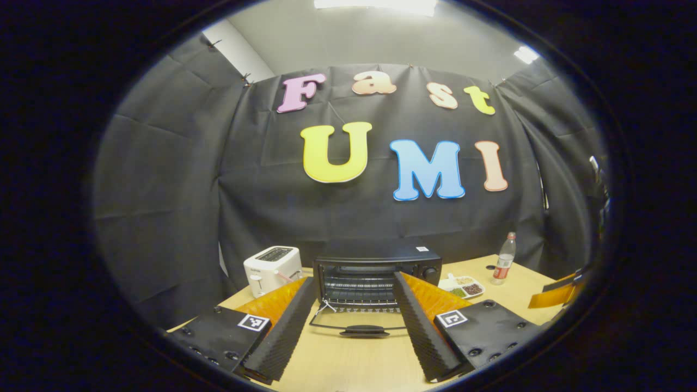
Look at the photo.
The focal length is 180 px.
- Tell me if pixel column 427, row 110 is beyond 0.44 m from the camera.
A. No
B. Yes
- B.
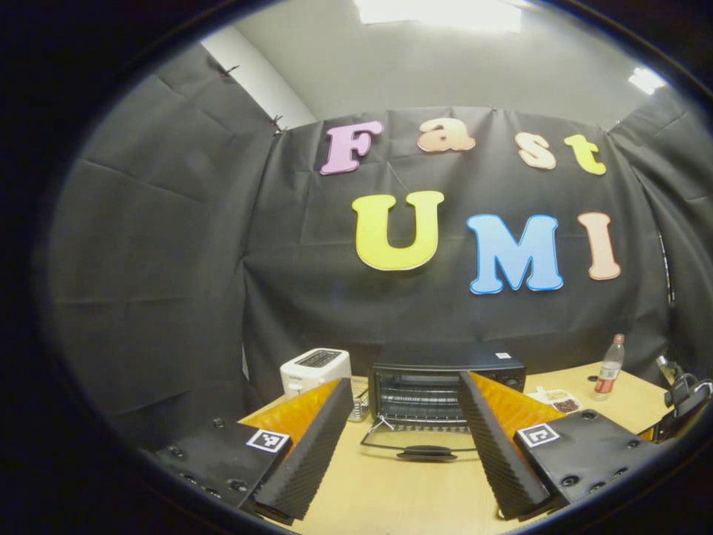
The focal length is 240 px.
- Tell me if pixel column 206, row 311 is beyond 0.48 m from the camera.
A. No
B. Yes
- B.
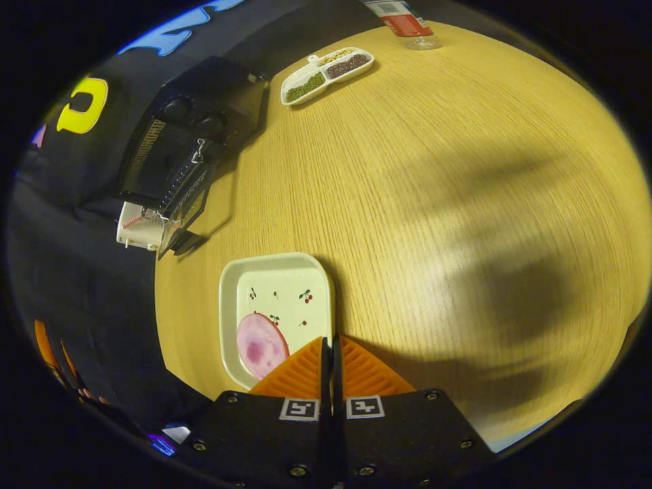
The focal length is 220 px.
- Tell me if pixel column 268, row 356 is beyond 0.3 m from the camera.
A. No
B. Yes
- A.
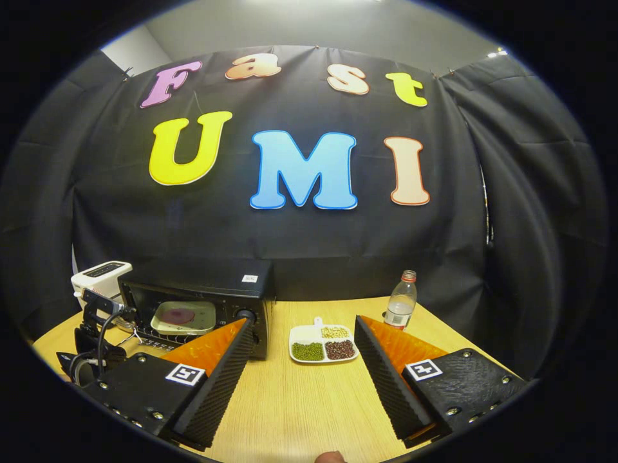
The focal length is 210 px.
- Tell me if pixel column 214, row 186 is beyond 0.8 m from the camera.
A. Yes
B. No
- B.
